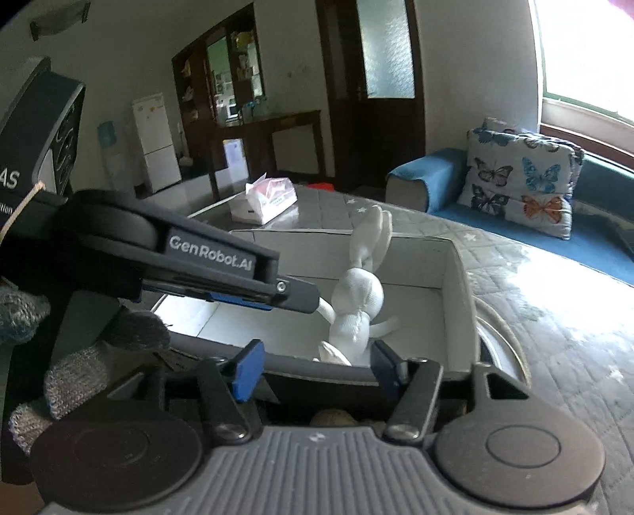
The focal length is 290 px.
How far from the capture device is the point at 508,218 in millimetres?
1154

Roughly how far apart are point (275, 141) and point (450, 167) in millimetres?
2021

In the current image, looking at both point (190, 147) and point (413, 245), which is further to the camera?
point (190, 147)

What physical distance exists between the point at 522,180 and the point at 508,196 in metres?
0.11

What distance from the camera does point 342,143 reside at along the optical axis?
235.3 centimetres

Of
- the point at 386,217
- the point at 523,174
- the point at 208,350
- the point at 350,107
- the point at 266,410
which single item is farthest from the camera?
the point at 350,107

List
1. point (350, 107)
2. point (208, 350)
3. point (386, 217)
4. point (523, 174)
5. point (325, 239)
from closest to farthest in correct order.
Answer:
point (208, 350), point (386, 217), point (325, 239), point (523, 174), point (350, 107)

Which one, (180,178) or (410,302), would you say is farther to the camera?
(180,178)

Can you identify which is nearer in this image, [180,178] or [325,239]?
[325,239]

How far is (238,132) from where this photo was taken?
2103 millimetres

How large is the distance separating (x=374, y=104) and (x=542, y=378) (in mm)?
2430

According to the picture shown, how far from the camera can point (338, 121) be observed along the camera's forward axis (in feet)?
7.32

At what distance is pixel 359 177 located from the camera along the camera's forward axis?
2531 mm

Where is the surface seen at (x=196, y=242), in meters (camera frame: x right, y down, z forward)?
(-0.039, -0.010, 0.091)

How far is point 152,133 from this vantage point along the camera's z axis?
3.32 metres

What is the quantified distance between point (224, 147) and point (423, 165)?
3.31 metres

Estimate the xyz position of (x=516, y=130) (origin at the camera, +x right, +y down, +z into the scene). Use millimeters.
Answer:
(1073, -769, 1169)

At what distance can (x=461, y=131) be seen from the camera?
155.3 cm

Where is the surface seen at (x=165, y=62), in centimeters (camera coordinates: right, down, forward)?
(-230.7, -324.5, 319.1)

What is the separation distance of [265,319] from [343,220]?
27.9cm

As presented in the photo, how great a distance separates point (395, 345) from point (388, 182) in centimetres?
110.1

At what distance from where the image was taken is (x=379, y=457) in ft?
0.16

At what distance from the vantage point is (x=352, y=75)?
2.09 metres
